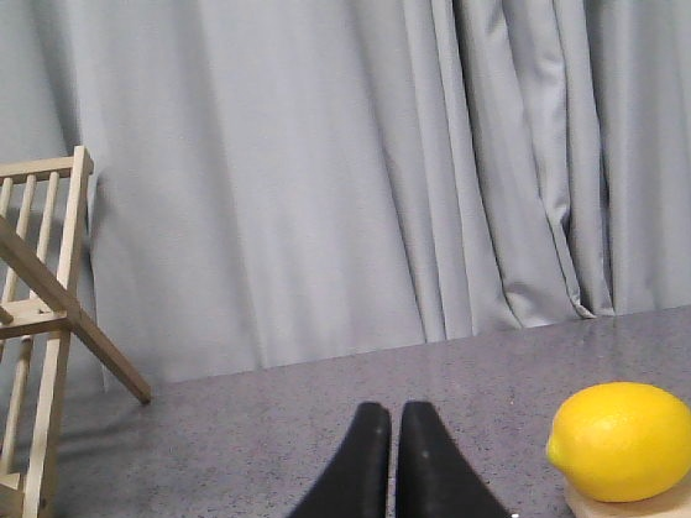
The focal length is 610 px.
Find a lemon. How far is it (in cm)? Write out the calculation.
Pixel: (624, 440)
Edge pixels: (625, 382), (625, 502)
Size in pixels = 502 - 382 = 120 px
Real size ≈ 6.6 cm
Distance from the camera = focal length × real size / size in pixels = 610 × 6.6 / 120 = 33.5 cm
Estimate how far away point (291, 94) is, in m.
0.675
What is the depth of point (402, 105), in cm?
69.5
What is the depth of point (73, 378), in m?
0.696
